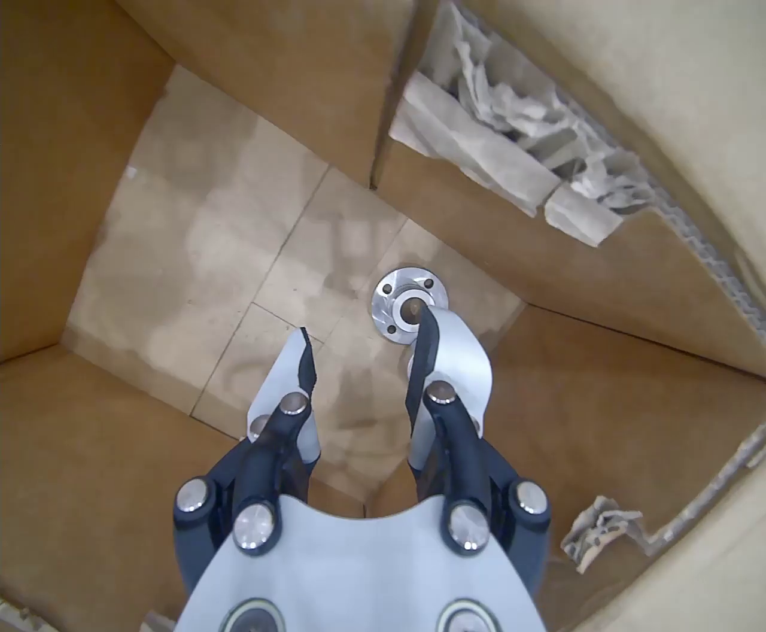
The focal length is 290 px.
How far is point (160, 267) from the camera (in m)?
0.207
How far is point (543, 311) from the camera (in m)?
0.208
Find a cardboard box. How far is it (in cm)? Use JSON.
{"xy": [90, 418], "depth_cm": 18.5}
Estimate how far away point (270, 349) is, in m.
0.226
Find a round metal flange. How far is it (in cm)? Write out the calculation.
Location: (394, 298)
Edges: (378, 330), (433, 274)
Size in pixels = √((433 − 378)² + (330 − 274)²) = 78 px
Actual size ≈ 5.9 cm
Depth = focal length × actual size / size in pixels = 290 × 5.9 / 78 = 21.9 cm
